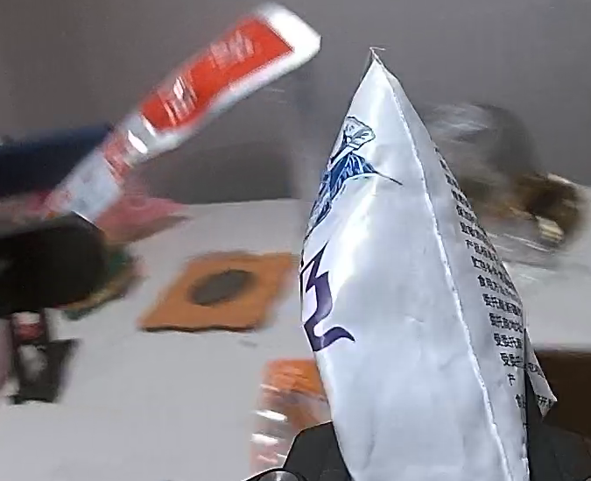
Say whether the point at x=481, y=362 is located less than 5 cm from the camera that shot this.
No

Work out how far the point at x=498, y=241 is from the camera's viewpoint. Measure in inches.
23.8 in

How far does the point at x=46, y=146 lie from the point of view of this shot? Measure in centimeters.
16.9 cm

